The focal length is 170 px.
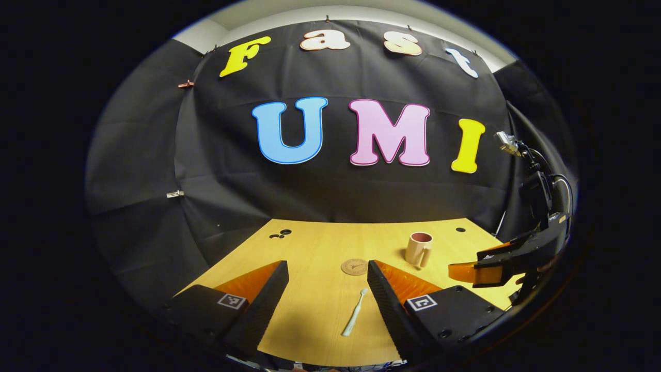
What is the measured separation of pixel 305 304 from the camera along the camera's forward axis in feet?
1.015

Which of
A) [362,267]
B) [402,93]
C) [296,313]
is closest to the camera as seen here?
[296,313]

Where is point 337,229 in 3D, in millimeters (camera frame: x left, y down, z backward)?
(-37, 204, -740)

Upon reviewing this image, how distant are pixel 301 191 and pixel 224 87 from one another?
2.578 feet

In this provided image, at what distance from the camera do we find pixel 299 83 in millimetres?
586

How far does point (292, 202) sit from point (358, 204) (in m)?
0.316

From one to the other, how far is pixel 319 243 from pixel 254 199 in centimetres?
41.6

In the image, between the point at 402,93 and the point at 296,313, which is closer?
the point at 296,313

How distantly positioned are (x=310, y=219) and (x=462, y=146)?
0.873 m

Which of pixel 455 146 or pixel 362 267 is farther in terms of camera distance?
pixel 455 146

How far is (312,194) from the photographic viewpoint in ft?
2.475

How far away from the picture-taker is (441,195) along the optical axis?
2.232 feet

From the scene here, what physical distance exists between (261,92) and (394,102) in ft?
1.995

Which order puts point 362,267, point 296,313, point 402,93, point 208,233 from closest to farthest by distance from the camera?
point 296,313 → point 362,267 → point 402,93 → point 208,233

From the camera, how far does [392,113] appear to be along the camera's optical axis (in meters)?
0.598

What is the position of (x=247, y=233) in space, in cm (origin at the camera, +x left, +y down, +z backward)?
(44.1, 26.2, -78.2)

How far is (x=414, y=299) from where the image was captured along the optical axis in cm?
6.7

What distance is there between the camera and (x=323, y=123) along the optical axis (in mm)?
641

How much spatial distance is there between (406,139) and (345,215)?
48.8 centimetres

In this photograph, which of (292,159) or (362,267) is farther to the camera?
(292,159)

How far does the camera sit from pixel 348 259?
0.507m

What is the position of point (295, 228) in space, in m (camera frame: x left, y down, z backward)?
(0.159, 0.203, -0.749)

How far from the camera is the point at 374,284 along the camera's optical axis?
0.115 metres
